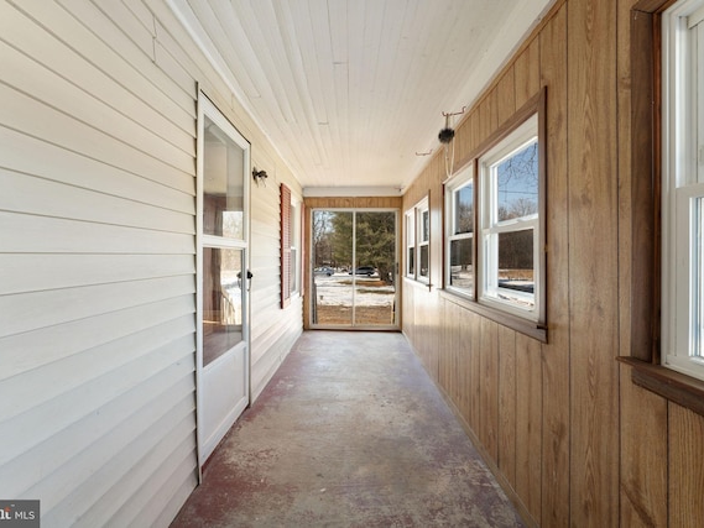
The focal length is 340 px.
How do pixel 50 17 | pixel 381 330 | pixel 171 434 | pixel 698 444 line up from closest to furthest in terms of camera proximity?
1. pixel 698 444
2. pixel 50 17
3. pixel 171 434
4. pixel 381 330

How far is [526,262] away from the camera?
1.90 m

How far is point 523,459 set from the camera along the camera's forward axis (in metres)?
1.76

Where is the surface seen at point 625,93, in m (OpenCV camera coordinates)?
(0.88, -0.55, 1.10)

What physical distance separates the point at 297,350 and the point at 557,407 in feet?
12.9

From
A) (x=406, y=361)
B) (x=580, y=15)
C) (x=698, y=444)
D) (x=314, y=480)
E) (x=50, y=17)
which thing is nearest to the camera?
(x=698, y=444)

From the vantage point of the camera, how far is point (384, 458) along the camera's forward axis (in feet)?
7.51

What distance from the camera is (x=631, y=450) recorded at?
1082 millimetres

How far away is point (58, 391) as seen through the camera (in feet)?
3.48

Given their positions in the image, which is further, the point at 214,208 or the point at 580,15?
the point at 214,208

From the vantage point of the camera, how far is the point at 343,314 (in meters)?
6.39

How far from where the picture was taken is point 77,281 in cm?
114

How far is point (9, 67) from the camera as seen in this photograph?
92cm

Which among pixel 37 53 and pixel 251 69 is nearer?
pixel 37 53

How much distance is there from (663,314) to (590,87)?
848mm

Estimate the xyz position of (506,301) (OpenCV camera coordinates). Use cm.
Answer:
(97, 23, 213)

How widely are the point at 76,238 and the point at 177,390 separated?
99cm

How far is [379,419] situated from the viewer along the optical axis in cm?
282

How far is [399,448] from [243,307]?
164 cm

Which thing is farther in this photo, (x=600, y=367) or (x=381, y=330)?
(x=381, y=330)

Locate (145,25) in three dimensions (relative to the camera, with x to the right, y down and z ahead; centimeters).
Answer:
(-92, -107, 151)

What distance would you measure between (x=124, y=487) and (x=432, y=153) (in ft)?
12.5

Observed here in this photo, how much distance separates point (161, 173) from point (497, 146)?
190cm
